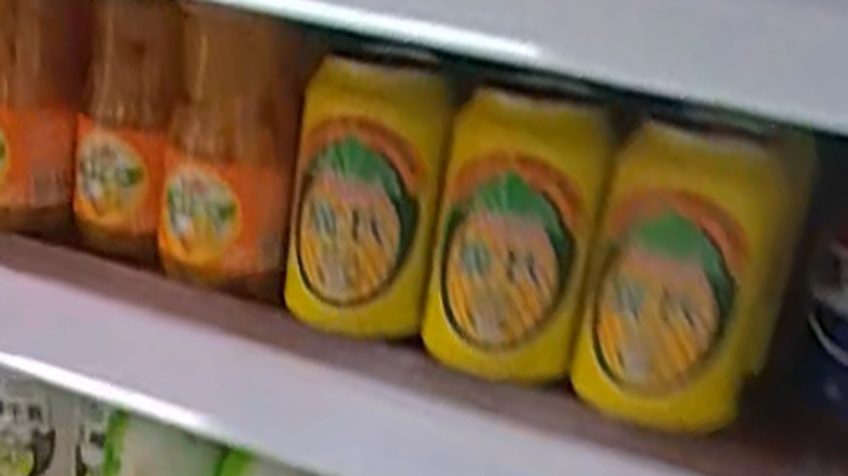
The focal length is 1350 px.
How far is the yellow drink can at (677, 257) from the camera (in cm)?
50.4
